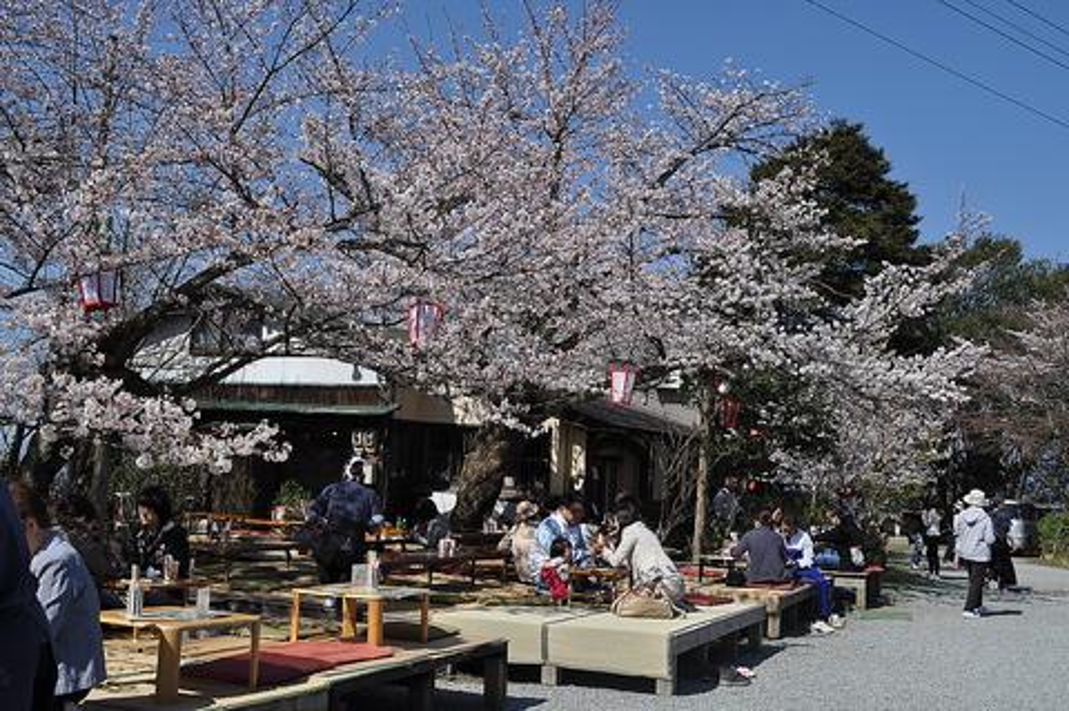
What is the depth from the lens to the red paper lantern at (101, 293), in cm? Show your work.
Edges: (99, 270), (99, 311)
Physical size parallel to the image plane ≈ 28.3 cm
Apparent size = 311 - 270 = 41 px
Focal length ≈ 1250 px
Distance = focal length * physical size / apparent size = 1250 * 28.3 / 41 = 862.8 cm
